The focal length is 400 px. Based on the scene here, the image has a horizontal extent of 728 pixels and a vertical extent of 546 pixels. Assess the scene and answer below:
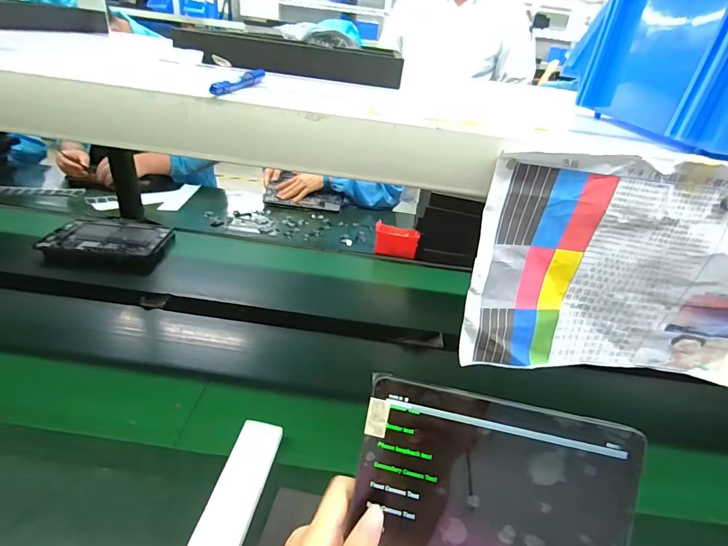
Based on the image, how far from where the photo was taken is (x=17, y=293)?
34.18 inches

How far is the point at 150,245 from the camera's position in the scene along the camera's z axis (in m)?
0.948

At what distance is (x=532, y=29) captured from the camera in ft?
4.750

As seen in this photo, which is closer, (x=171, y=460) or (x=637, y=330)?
(x=637, y=330)

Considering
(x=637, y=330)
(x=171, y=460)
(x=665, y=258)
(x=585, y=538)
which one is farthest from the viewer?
(x=171, y=460)

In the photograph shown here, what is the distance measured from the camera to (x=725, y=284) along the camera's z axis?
14.24 inches

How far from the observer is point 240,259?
102.9 centimetres

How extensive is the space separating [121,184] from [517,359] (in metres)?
1.052

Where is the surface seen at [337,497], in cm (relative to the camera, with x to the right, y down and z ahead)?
(-1.8, 14.9, 26.3)

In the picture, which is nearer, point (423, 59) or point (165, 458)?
point (165, 458)

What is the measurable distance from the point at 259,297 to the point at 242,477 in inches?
18.99

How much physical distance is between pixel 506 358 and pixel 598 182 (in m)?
0.172

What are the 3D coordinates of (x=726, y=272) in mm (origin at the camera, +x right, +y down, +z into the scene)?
(316, 0, 355)

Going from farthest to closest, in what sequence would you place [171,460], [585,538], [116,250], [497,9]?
1. [497,9]
2. [116,250]
3. [171,460]
4. [585,538]

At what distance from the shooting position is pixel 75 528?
1.443 ft

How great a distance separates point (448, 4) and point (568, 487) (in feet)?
5.358

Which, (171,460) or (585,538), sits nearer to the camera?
(585,538)

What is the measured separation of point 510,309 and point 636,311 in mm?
124

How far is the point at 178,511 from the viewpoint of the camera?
484 mm

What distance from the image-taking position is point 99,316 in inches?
42.95

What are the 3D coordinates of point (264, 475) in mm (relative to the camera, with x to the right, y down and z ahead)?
(-128, 258, 505)

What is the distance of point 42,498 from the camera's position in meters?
0.463

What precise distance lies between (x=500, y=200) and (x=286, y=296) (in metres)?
0.694
